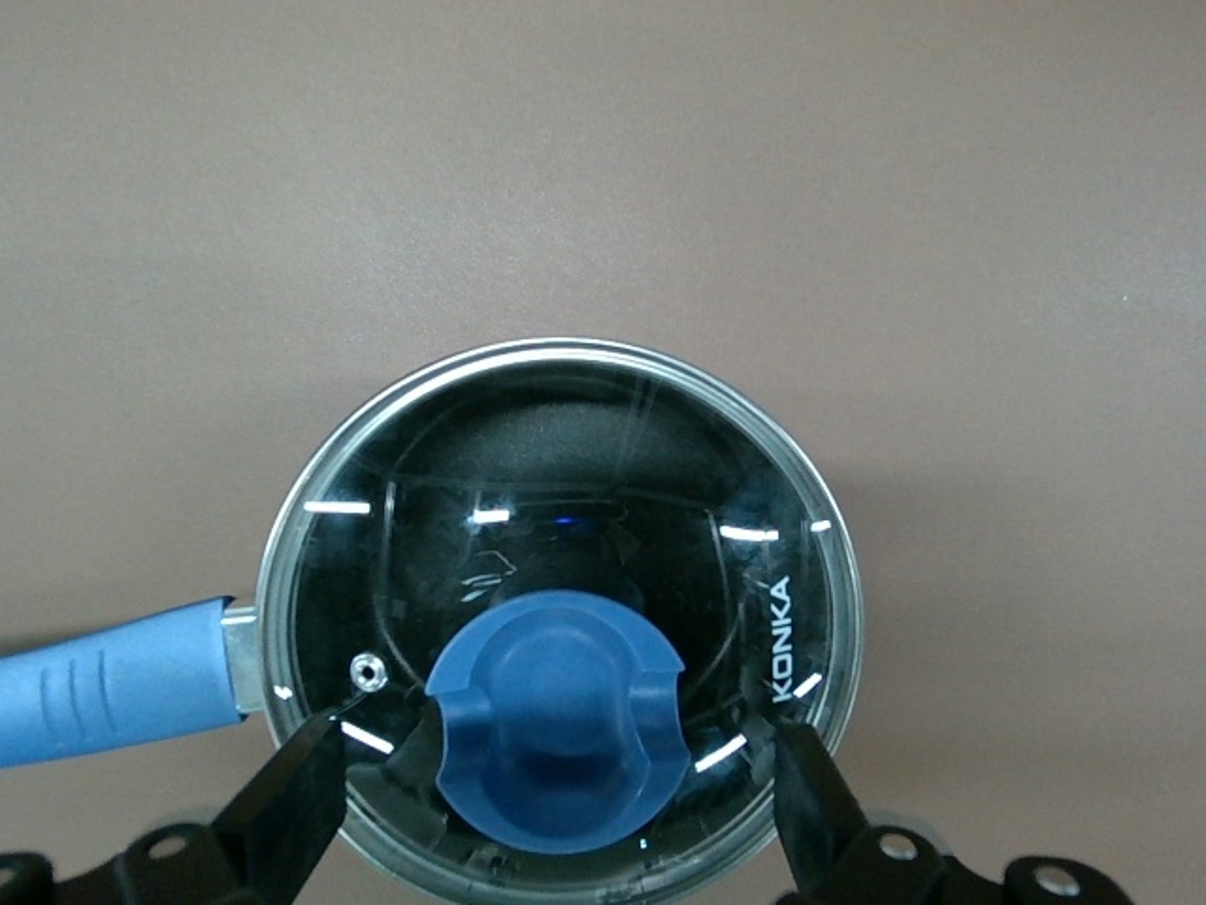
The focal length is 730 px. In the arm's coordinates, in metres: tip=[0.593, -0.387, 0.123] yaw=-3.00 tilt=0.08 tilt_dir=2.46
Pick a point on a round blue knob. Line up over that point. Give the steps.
Round blue knob: at (554, 689)
Going straight down, the gripper lands at: (563, 734)
Error right in the picture ≈ -0.002 m
Error up in the picture ≈ 0.009 m
Picture right, in the arm's axes = (cos(yaw), sin(yaw)) = (cos(-3.00), sin(-3.00)) = (-0.990, -0.141)
Picture up, in the arm's axes = (-sin(yaw), cos(yaw)) = (0.141, -0.990)
Move = error right · picture right + error up · picture up = -0.002 · (-0.990, -0.141) + 0.009 · (0.141, -0.990) = (0.003, -0.009) m
New position = tip + move = (0.593, -0.387) + (0.003, -0.009) = (0.596, -0.396) m
Length of the move = √(0.003² + (-0.009)²) = 0.009 m
Lined up already (within 0.02 m)? 0.009 < 0.02, so yes
